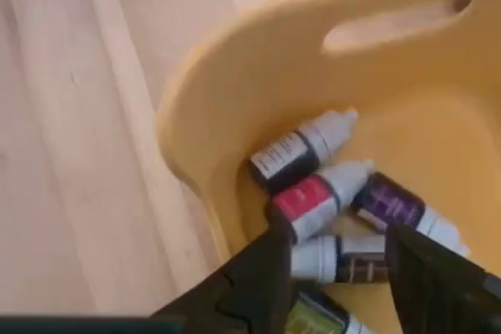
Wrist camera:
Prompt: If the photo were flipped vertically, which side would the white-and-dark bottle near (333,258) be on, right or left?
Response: right

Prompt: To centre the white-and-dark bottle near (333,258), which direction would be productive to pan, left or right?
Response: right

